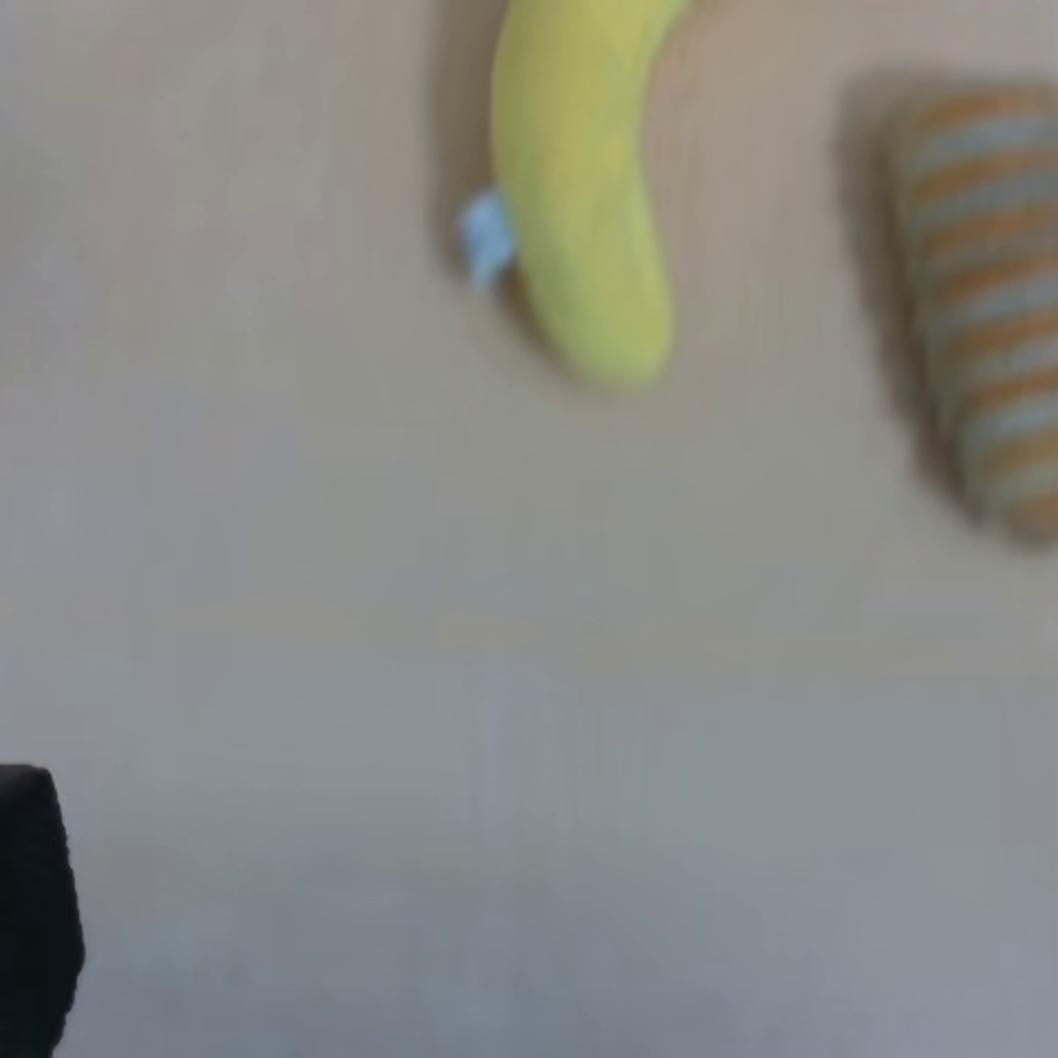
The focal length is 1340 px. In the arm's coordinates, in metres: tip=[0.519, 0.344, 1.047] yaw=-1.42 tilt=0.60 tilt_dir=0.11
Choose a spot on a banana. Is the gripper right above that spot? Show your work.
Banana: pixel (574, 60)
Spot straight below the gripper: (574, 806)
Gap right in the image ≈ 0.004 m
Gap up in the image ≈ 0.204 m
Image right, in the arm's axes = (cos(yaw), sin(yaw)) = (cos(-1.42), sin(-1.42)) = (0.150, -0.989)
Image up, in the arm's axes = (-sin(yaw), cos(yaw)) = (0.989, 0.150)
Move = gap right · image right + gap up · image up = 0.004 · (0.150, -0.989) + 0.204 · (0.989, 0.150) = (0.202, 0.027) m
Target = tip + move = (0.519, 0.344) + (0.202, 0.027) = (0.721, 0.371) m
Distance to move = √(0.202² + 0.027²) = 0.204 m
Lined up (within 0.02 m)? 0.204 ≥ 0.02, so no
